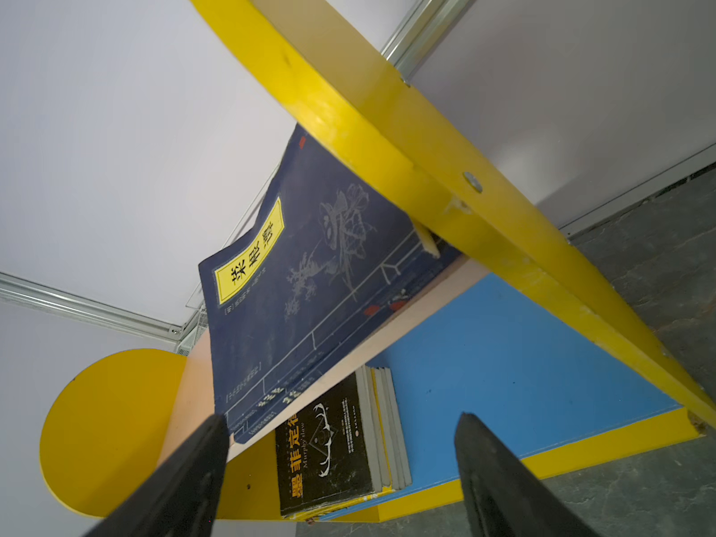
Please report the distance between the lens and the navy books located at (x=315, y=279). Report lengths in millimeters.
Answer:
144
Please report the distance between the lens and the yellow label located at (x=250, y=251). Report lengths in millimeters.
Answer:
201
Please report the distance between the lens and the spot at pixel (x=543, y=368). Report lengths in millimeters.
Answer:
326
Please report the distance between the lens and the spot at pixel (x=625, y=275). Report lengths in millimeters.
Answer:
422
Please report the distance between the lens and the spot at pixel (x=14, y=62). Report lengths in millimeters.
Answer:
314
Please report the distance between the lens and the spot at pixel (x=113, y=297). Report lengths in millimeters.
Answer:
667
